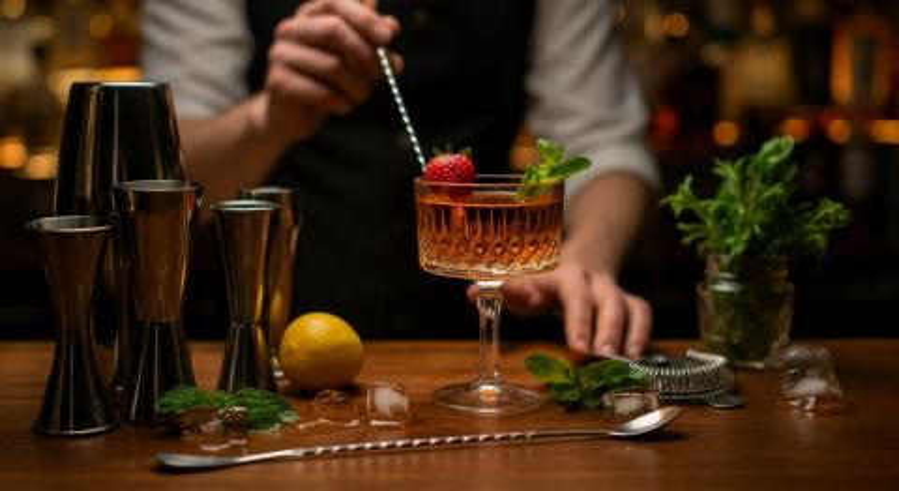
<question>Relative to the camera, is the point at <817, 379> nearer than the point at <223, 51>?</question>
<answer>yes</answer>
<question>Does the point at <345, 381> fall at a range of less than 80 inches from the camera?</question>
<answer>yes</answer>
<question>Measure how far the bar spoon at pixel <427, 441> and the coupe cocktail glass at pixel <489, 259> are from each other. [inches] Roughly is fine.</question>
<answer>5 inches</answer>
